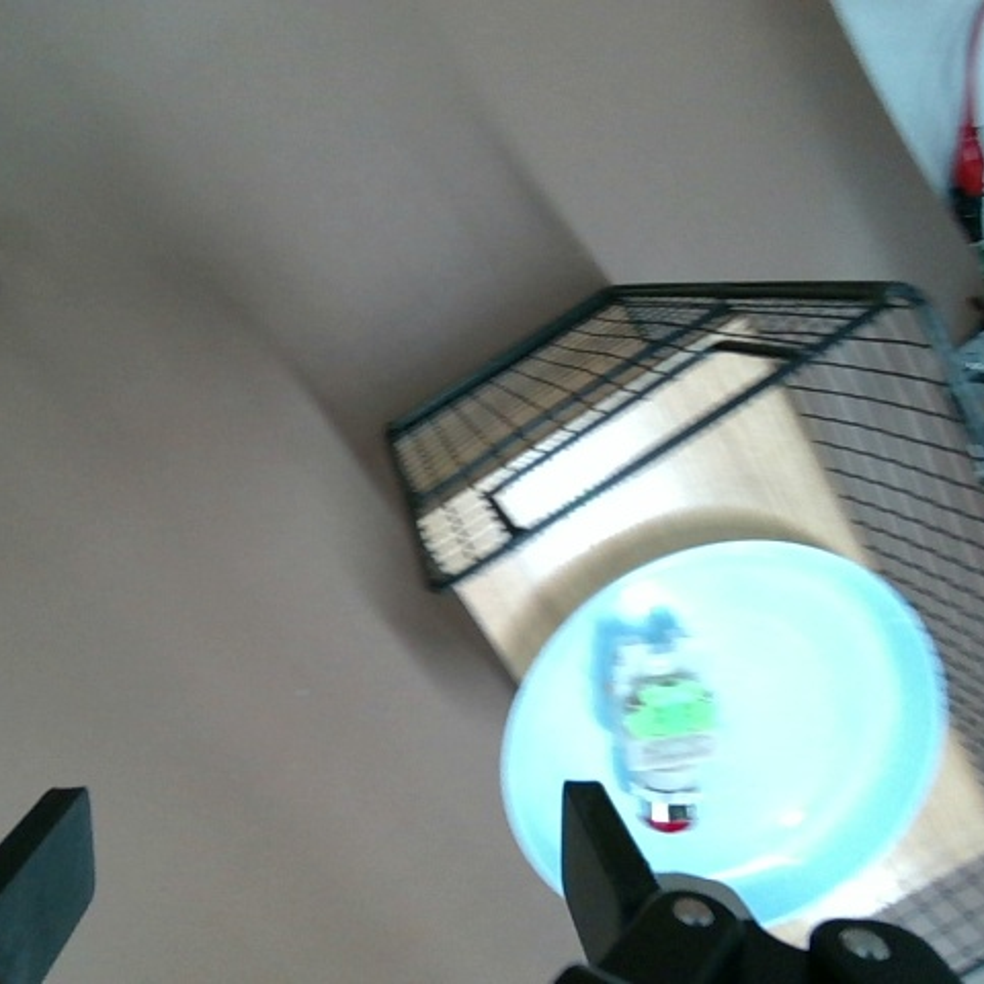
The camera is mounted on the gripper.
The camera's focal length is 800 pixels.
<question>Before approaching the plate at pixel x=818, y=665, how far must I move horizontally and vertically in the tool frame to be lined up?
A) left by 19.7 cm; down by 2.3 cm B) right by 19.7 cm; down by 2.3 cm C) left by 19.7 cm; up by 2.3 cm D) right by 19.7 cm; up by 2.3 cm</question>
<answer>B) right by 19.7 cm; down by 2.3 cm</answer>
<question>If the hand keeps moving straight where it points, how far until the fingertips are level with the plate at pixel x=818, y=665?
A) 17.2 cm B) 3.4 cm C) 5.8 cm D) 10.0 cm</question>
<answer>A) 17.2 cm</answer>
